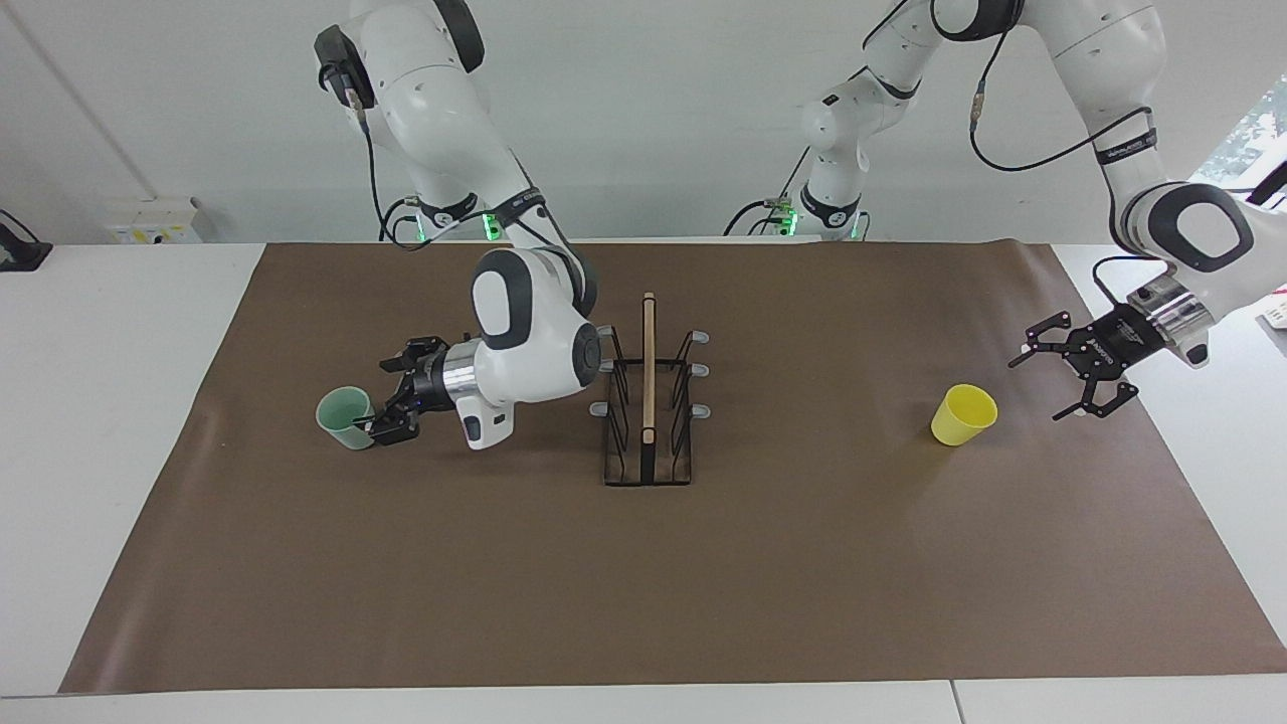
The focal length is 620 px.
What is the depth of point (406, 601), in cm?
83.8
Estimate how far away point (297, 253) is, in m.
1.209
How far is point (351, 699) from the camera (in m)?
0.769
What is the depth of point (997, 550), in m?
0.892
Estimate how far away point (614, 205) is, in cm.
195.8
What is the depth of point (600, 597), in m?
0.844
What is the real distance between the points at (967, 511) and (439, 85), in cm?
91.8
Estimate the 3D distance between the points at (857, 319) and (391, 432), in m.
0.816
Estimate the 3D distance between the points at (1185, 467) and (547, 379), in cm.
102.7
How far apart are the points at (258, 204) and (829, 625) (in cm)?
195.8
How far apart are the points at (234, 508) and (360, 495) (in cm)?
17.9
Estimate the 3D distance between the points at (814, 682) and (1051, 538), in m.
0.425
